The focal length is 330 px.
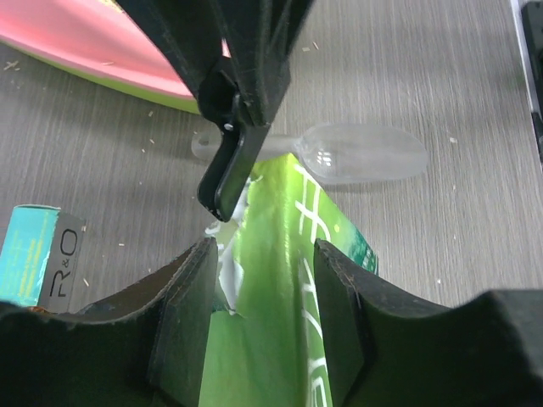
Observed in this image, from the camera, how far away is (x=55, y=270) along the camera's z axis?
288mm

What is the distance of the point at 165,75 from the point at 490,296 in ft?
0.971

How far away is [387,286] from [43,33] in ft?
1.109

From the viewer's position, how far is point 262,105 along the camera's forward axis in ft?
0.460

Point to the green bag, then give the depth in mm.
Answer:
(327, 224), 178 mm

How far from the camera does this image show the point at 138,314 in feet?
0.202

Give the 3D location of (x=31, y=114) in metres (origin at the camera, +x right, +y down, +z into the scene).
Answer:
(-0.267, -0.101, 0.365)

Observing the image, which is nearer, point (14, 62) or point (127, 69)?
point (127, 69)

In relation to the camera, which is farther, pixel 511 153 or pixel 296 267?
pixel 511 153

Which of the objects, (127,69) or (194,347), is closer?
(194,347)

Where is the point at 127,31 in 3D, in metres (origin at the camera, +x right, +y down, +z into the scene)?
(-0.115, -0.139, 0.263)

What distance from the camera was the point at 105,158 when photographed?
35.4cm

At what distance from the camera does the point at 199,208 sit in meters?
0.342

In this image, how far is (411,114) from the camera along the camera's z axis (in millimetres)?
379

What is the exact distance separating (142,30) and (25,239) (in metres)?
0.248

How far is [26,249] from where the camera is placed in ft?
0.913

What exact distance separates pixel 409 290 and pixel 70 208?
34.9 centimetres

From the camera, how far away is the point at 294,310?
13.7cm
